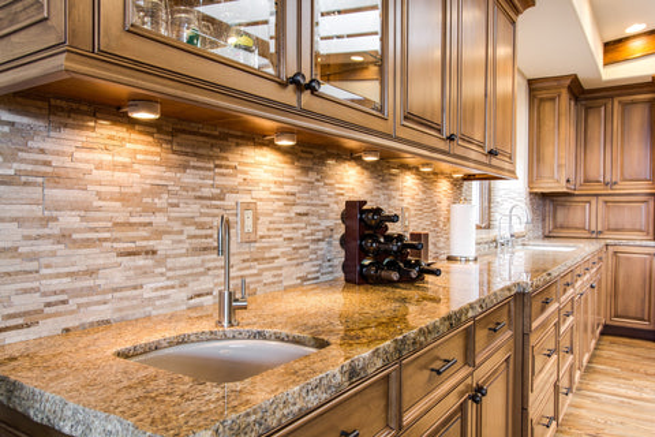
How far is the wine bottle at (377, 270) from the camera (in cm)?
165.6
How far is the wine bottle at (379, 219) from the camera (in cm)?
165.0
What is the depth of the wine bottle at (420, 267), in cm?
172.4
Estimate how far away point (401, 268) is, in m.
1.688
